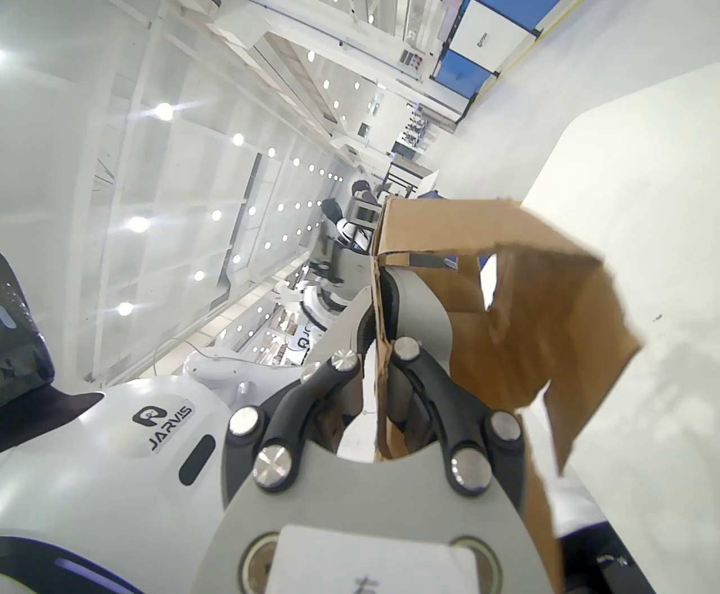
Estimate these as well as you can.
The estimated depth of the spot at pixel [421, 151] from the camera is 249in.
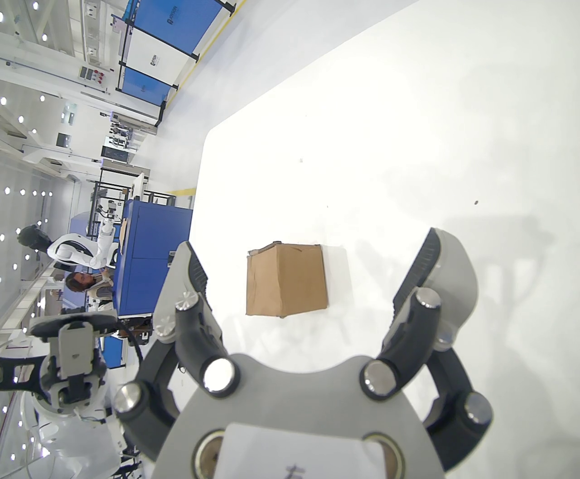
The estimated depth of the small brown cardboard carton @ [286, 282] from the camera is 10in.
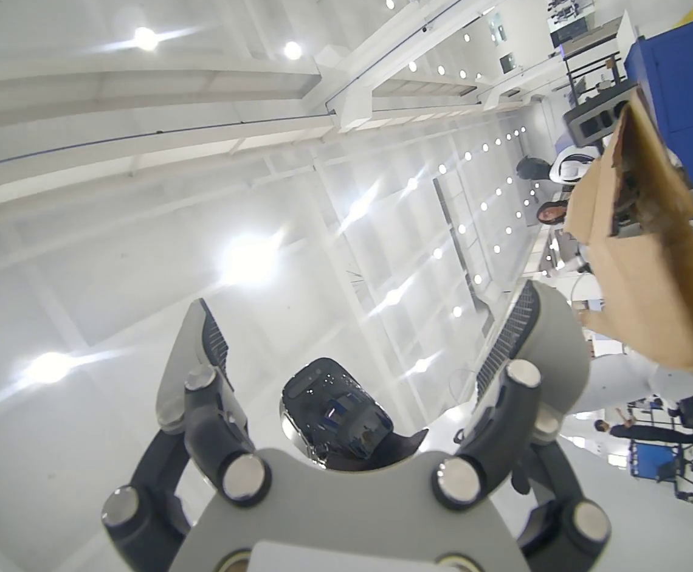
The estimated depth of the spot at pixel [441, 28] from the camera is 156in.
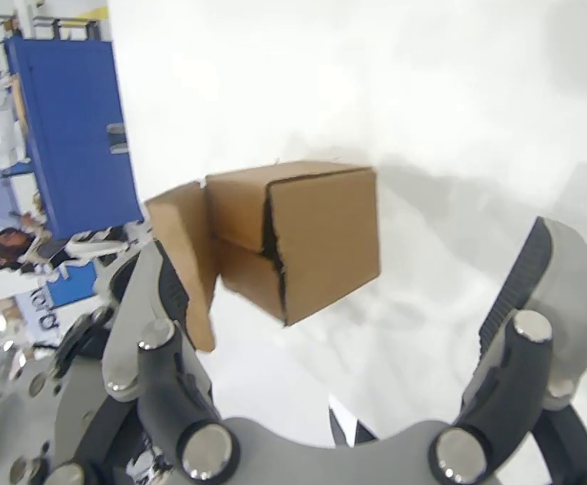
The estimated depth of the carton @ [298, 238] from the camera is 7in.
